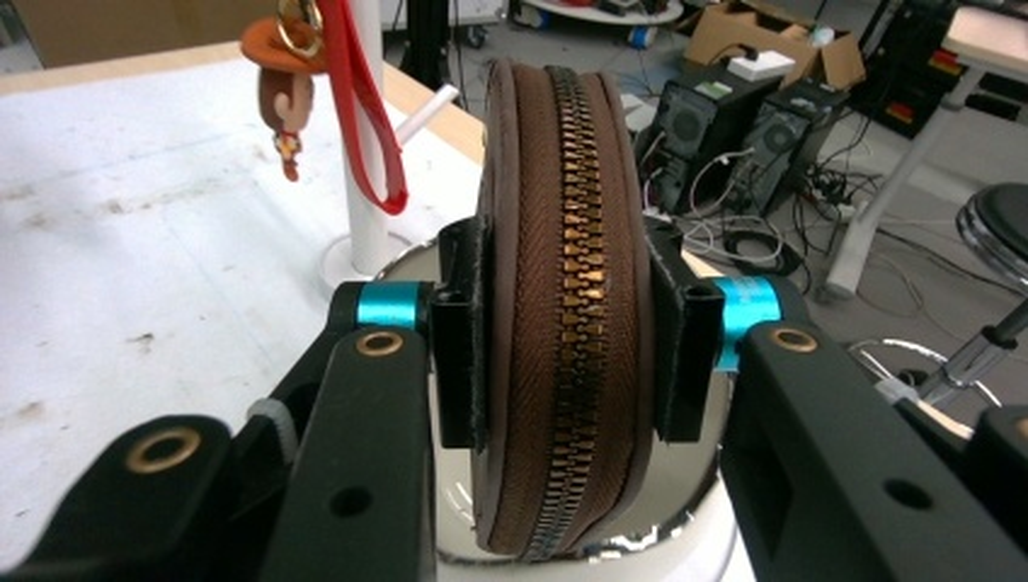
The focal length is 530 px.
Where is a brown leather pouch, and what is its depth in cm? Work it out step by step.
Pixel: (561, 454)
Opposite edges: (491, 309), (651, 313)
Size in pixels = √((651 − 491)² + (313 − 309)²) = 160 px
Actual size ≈ 2.6 cm
Depth = focal length × actual size ÷ size in pixels = 530 × 2.6 ÷ 160 = 8.6 cm
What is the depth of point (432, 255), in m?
0.200
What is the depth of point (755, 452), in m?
0.074
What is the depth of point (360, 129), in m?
0.226
